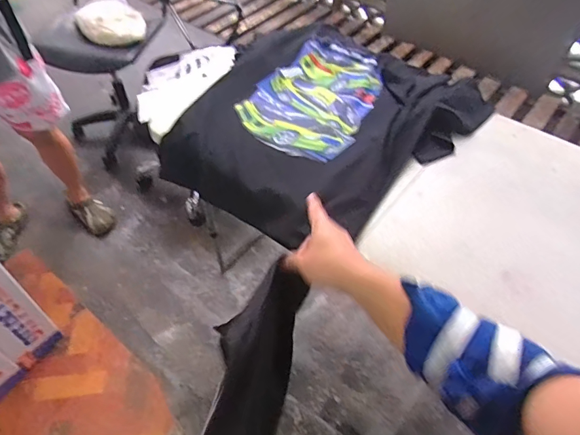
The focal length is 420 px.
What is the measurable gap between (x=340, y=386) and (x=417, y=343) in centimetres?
109.7

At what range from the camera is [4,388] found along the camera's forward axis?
4.592 feet

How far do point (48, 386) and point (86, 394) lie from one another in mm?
144

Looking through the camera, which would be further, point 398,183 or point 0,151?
point 0,151

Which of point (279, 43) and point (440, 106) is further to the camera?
point (279, 43)

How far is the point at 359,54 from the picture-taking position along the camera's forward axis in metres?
1.182

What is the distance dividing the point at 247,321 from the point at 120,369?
4.048ft

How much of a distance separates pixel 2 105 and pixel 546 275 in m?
1.532

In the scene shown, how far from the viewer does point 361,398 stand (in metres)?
1.395

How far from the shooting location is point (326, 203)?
2.852 feet

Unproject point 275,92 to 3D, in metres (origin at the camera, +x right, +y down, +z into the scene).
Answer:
(-0.039, -0.333, 1.109)

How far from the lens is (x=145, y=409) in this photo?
1.374m

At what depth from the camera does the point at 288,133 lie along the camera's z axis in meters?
1.008

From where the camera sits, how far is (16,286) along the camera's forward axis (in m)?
1.232

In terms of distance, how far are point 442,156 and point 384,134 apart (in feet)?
0.502

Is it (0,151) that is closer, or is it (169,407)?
(169,407)

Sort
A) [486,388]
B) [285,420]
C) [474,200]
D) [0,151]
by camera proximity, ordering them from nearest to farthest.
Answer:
[486,388]
[474,200]
[285,420]
[0,151]

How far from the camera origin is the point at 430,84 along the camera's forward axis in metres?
1.049

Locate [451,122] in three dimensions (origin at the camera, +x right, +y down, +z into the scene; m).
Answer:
(0.402, -0.237, 1.036)

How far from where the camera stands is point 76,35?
6.329 ft

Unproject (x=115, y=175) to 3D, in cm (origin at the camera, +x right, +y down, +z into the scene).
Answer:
(-89.3, -21.6, 212.9)

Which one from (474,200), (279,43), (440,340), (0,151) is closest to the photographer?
(440,340)

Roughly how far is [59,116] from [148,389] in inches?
38.69
